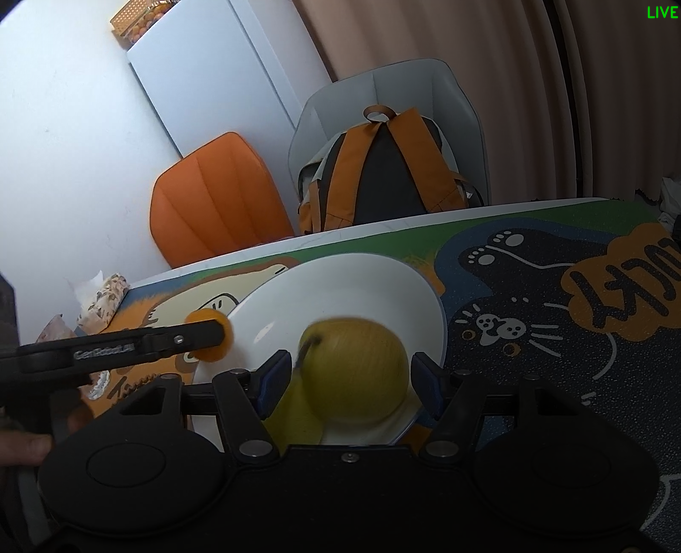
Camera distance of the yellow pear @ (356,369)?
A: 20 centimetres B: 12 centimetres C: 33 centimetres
B: 12 centimetres

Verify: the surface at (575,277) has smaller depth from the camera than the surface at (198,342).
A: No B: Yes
A: No

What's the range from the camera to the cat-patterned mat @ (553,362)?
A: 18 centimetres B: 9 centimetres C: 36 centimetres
A: 18 centimetres

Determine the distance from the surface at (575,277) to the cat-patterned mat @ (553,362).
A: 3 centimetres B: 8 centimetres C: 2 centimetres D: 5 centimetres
B: 8 centimetres

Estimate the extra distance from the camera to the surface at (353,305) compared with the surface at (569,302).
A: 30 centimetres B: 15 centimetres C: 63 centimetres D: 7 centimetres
D: 7 centimetres

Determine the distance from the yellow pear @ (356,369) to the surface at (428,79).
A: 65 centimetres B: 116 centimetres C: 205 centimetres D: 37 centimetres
A: 65 centimetres

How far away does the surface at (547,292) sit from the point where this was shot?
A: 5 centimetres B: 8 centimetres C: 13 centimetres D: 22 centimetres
D: 22 centimetres

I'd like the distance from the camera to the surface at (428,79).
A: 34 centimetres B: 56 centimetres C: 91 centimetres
B: 56 centimetres

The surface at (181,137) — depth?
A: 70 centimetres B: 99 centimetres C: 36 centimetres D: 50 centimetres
B: 99 centimetres

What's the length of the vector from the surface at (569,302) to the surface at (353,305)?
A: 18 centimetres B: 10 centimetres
A: 18 centimetres

